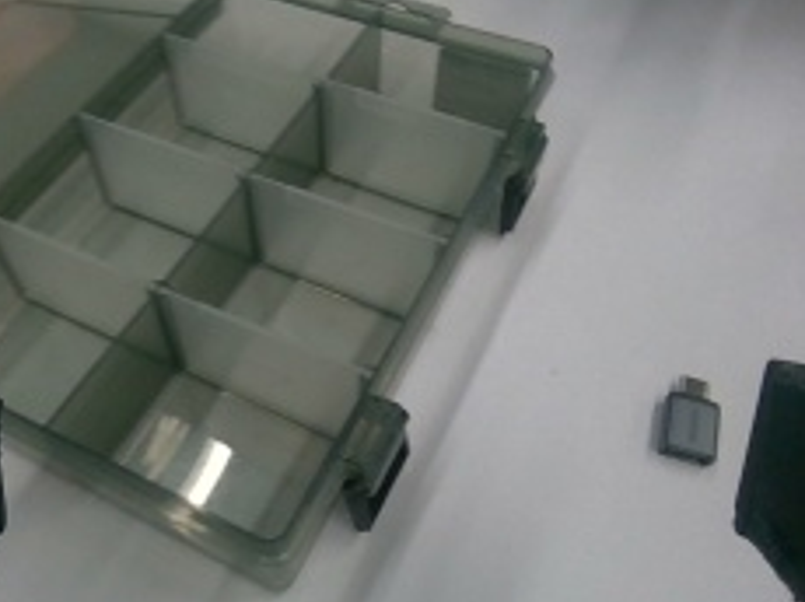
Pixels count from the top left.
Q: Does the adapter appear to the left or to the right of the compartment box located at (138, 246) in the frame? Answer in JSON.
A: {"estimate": "right"}
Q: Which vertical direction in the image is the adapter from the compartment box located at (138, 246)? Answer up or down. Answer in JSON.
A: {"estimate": "down"}
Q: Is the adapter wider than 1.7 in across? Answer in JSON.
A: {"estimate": false}
